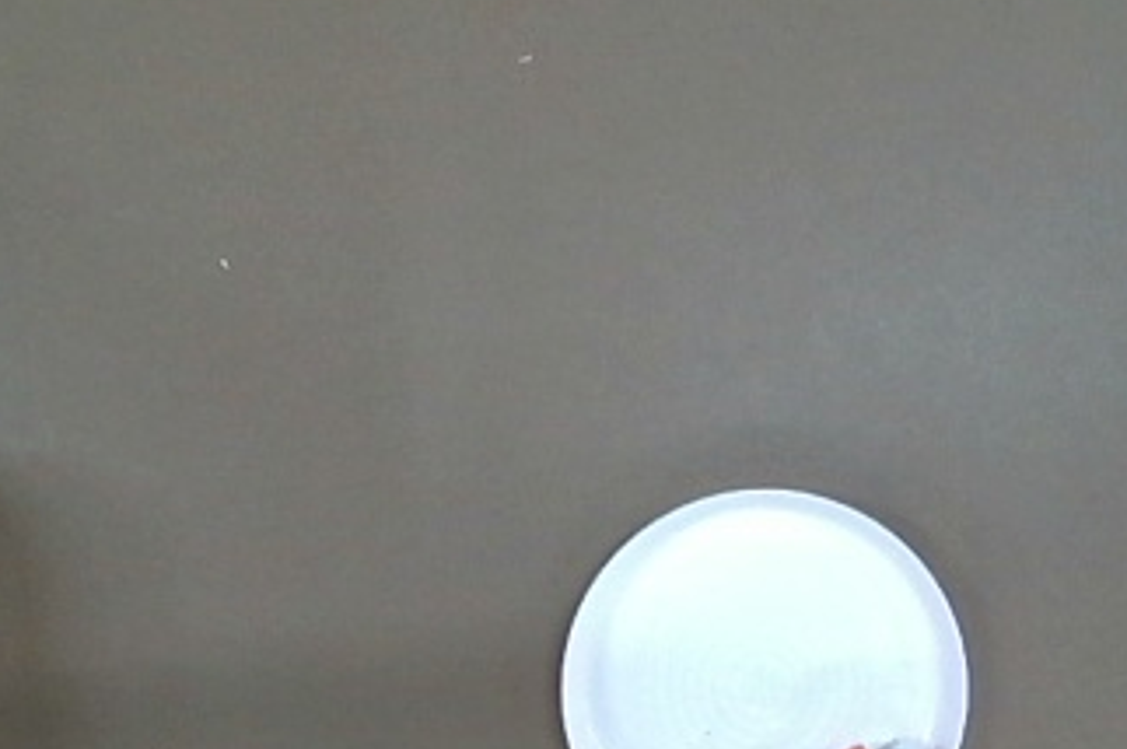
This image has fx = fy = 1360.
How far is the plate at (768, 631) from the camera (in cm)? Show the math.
Physical span ≈ 18.5 cm
Edge pixels: (561, 691), (967, 691)
Span in the image = 967 - 561 = 406 px
Depth = focal length * physical span / span in the image = 1360 * 18.5 / 406 = 62.0 cm
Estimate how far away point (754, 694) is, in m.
0.632
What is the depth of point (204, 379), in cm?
63.2
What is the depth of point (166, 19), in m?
0.621
